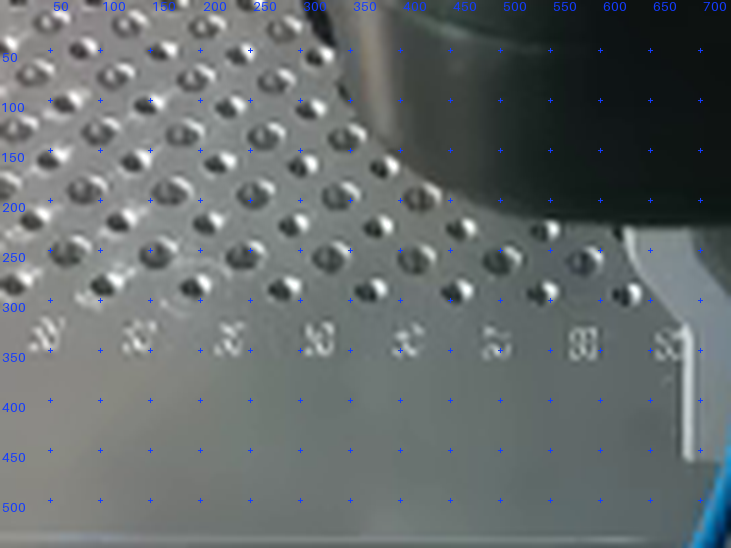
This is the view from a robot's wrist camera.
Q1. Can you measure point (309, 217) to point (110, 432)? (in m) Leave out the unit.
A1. 0.073

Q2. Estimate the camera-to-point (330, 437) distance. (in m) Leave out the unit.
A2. 0.359

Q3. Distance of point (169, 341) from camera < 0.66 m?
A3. Yes

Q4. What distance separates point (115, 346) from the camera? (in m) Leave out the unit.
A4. 0.381

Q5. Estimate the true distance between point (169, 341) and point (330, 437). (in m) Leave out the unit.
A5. 0.046

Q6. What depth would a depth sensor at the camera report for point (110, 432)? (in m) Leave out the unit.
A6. 0.365

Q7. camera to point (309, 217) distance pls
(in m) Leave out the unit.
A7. 0.403

